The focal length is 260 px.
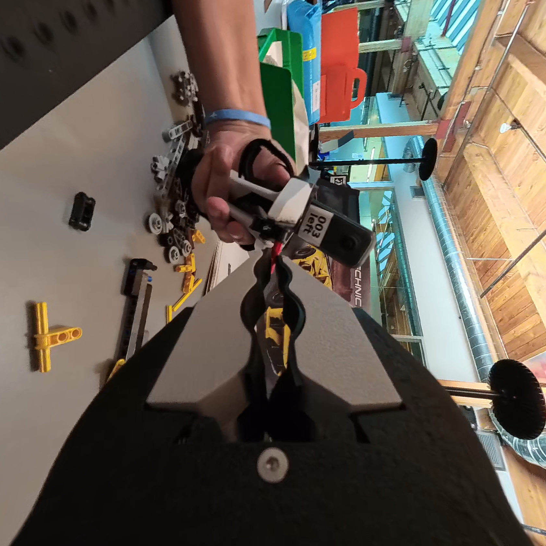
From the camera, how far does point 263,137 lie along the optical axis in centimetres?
27.7

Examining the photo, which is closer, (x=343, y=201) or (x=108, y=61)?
(x=108, y=61)

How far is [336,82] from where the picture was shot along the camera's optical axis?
119.6 centimetres

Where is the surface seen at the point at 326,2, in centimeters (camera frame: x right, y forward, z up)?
(61.3, 308.2, 304.6)

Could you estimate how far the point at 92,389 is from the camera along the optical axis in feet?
0.592

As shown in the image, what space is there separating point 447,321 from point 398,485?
490.2 cm

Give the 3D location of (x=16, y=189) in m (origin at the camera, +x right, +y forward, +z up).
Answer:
(-0.130, 0.137, 0.042)

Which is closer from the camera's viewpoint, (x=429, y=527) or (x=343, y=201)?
(x=429, y=527)

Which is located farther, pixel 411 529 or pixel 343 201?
pixel 343 201

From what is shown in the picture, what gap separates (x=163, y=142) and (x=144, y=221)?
85mm

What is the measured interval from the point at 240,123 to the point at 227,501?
0.295 m

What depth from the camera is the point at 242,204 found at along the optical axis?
0.216m

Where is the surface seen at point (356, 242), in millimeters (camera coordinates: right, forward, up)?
(88, 272, 31)

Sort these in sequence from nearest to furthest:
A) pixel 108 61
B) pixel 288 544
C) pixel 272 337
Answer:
pixel 288 544
pixel 108 61
pixel 272 337

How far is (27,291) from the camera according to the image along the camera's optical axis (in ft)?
0.464

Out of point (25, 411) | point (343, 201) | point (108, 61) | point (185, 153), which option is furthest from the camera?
point (343, 201)

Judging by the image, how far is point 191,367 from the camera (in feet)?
0.238

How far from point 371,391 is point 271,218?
0.102 metres

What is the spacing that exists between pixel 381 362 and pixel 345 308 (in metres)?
0.025

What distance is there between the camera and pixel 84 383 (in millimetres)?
175

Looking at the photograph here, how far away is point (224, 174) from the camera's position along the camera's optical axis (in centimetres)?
22.6

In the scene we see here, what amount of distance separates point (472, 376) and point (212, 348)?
464.9 centimetres

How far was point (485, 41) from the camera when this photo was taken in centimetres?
395.3
